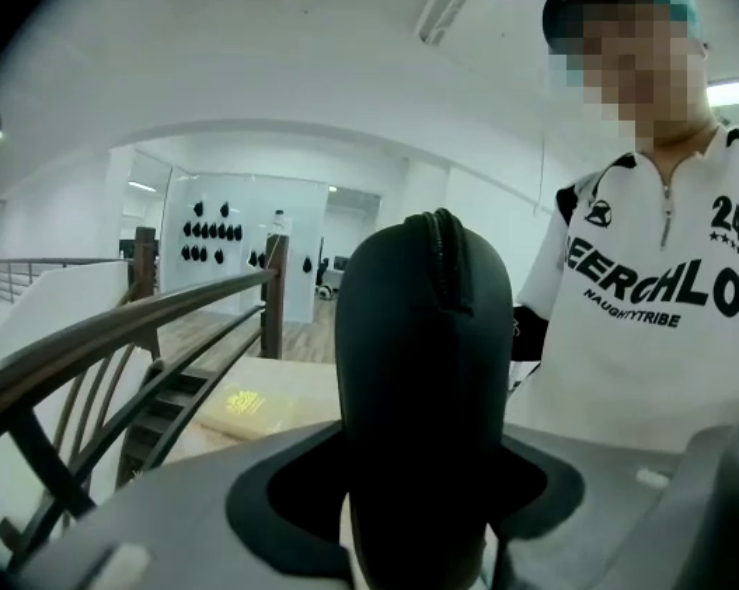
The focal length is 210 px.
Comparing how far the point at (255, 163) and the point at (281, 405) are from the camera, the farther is the point at (255, 163).
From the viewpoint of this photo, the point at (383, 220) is 339 cm away.
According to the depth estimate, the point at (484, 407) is 6 cm from the camera.
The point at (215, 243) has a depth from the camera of 317 cm.
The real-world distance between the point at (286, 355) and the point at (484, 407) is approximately 256 cm.
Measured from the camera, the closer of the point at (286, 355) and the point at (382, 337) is the point at (382, 337).
